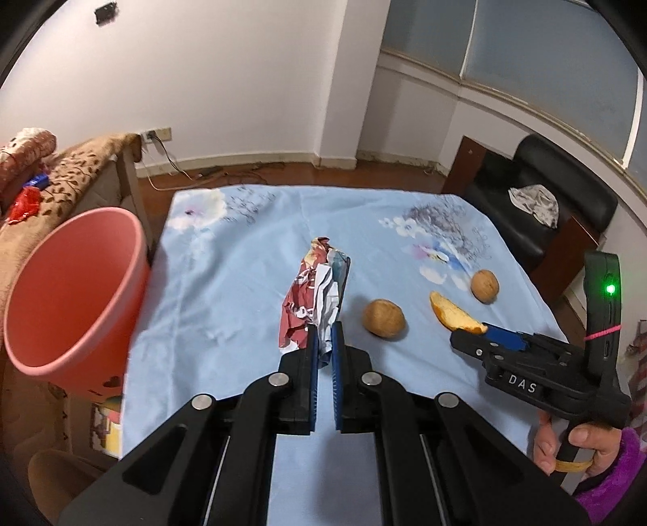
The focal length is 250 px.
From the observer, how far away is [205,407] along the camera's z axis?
6.1 centimetres

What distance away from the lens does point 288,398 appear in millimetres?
74

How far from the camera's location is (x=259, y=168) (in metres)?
1.486

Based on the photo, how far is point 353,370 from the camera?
3.37 inches

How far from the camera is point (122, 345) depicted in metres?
0.149

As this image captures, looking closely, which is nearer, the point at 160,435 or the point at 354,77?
the point at 160,435

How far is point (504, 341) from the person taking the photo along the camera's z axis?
0.183 m

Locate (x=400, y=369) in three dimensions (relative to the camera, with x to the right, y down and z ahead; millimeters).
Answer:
(63, 85, 187)

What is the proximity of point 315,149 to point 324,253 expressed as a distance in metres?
1.643

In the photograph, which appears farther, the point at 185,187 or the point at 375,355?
the point at 185,187

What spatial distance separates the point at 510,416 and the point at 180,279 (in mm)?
340

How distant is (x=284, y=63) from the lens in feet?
3.663

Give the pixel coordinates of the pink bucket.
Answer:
[53, 344]

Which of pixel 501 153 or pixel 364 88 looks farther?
pixel 364 88

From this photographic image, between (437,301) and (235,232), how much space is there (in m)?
0.230

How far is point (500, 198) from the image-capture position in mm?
966

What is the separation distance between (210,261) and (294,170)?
1.440m

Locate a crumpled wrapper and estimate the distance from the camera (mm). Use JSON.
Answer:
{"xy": [318, 291], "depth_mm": 124}

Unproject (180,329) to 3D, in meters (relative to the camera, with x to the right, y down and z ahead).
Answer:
(-0.116, 0.051, 0.173)

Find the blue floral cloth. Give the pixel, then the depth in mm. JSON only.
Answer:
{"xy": [242, 259], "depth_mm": 248}
